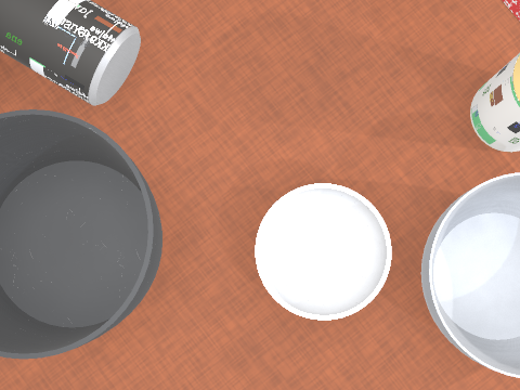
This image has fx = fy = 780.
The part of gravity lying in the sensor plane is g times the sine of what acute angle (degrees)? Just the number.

7

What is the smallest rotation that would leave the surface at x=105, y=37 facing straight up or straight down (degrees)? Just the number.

18

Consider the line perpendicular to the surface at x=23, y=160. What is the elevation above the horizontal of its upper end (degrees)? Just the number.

7

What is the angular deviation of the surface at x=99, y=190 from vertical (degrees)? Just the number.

90

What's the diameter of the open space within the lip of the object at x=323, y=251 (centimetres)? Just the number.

10.2

